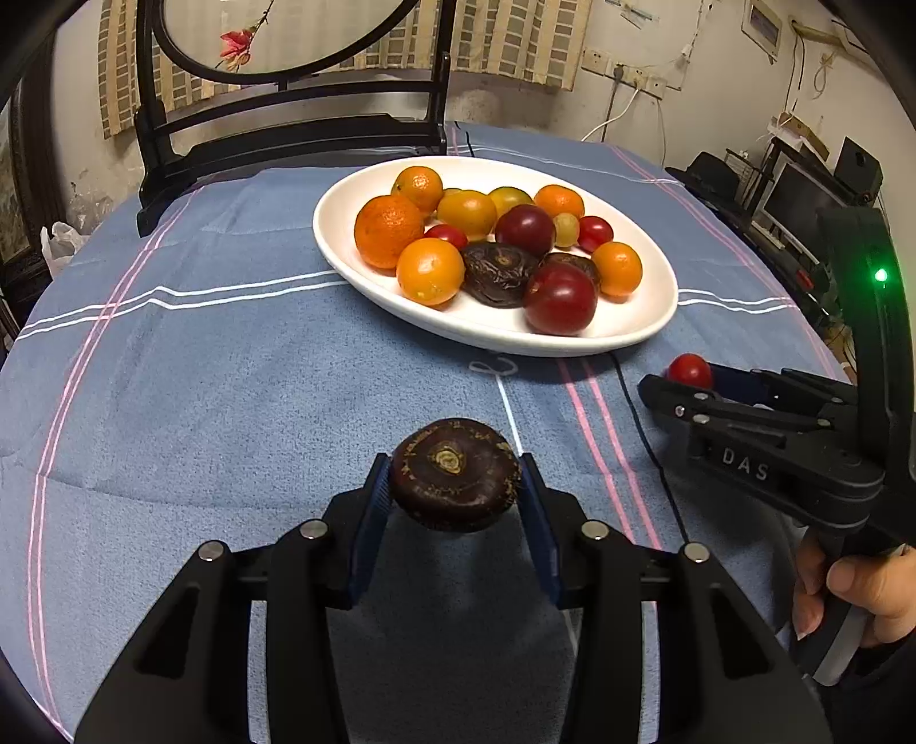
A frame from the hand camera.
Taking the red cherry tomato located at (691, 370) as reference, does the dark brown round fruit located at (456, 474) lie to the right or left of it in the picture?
left

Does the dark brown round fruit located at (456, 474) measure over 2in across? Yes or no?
No

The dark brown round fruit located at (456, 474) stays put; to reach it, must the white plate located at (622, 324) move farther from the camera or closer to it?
closer

